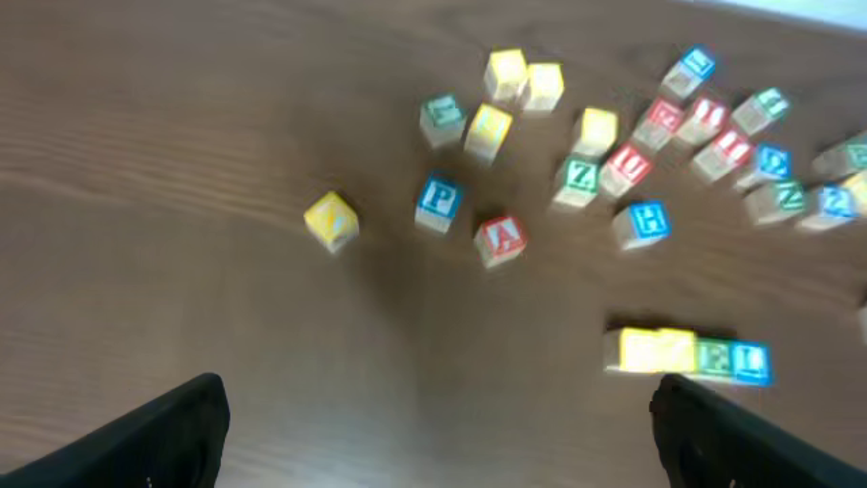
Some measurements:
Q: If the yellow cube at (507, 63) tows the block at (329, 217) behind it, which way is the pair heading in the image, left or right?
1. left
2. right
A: 2
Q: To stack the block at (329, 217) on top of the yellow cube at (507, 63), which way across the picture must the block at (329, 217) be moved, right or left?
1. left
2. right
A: 2
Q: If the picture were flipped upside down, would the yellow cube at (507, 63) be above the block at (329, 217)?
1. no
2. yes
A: 1
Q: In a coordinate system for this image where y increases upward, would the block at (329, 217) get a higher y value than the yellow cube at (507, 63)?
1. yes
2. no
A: 2
